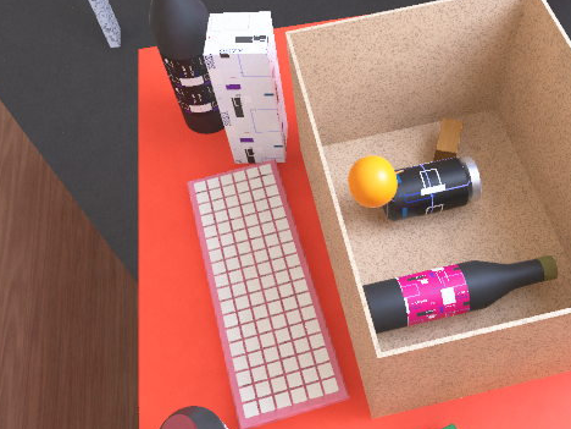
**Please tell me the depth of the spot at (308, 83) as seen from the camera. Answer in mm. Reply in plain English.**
The range from the camera to the spot at (308, 83) is 779 mm.

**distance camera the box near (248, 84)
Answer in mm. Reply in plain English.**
From the viewpoint of this photo, the box near (248, 84) is 754 mm away.

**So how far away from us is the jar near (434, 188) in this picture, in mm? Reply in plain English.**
The z-distance from the camera to the jar near (434, 188) is 761 mm.

